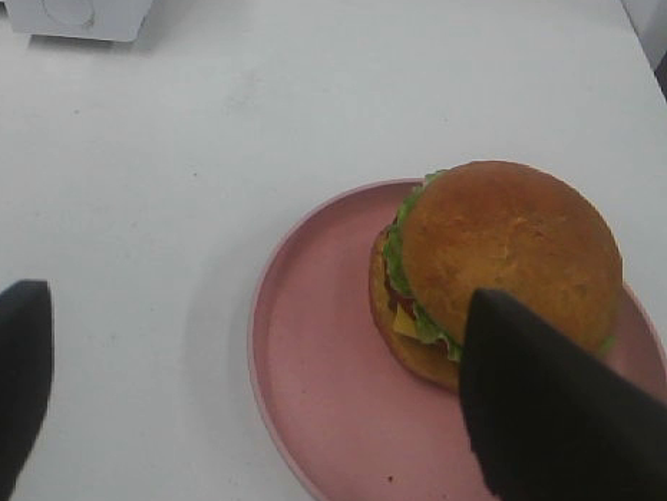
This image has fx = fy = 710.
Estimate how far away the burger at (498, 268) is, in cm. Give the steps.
Actual size ~ 11.9 cm
Opposite edges: (370, 298), (615, 241)
Size in pixels = sqrt((615 - 370)**2 + (298 - 241)**2) = 252 px
Depth = focal length * actual size / size in pixels = 710 * 11.9 / 252 = 33.5 cm
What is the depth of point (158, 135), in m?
0.48
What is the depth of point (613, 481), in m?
0.08
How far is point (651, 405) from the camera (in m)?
0.09
